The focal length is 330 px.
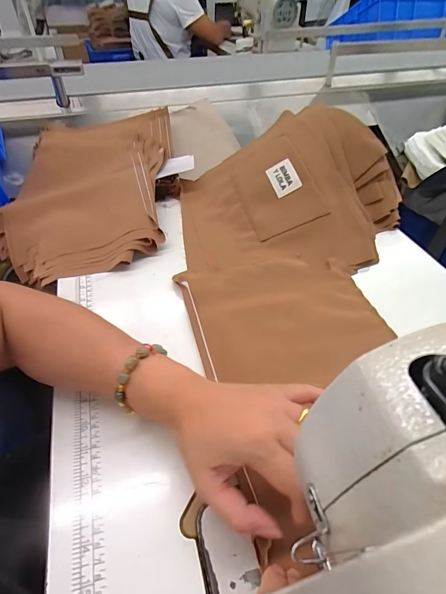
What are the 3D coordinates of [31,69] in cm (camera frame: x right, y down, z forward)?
(-42.4, -49.5, 75.9)

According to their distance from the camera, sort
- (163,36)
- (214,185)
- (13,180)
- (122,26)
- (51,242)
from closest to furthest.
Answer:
1. (51,242)
2. (214,185)
3. (13,180)
4. (163,36)
5. (122,26)

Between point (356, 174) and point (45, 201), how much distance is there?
52.0 centimetres

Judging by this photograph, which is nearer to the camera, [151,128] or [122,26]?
[151,128]

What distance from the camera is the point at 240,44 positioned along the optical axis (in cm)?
178.6

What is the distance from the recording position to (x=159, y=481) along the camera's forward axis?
269 millimetres

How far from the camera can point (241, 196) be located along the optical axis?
56.8 cm

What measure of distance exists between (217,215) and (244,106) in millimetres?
499

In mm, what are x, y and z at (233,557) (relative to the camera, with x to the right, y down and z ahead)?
(8, 198, 230)

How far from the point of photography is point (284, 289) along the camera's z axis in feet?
1.466

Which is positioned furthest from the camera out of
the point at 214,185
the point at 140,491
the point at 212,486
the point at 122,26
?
the point at 122,26

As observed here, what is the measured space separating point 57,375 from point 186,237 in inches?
12.20

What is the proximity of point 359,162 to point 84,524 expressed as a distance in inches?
23.37

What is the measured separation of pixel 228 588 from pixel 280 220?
0.456 m

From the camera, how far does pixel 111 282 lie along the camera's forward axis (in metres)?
0.459

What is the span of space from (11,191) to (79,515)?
2.310 feet

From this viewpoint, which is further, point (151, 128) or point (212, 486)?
point (151, 128)

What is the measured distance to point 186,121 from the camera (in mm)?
862

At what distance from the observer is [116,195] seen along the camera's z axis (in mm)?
566

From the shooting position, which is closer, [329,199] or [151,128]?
[329,199]

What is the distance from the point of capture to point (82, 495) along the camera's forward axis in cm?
25.7

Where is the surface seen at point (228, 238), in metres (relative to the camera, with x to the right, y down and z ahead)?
(0.007, -0.087, 0.526)

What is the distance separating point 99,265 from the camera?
1.541ft
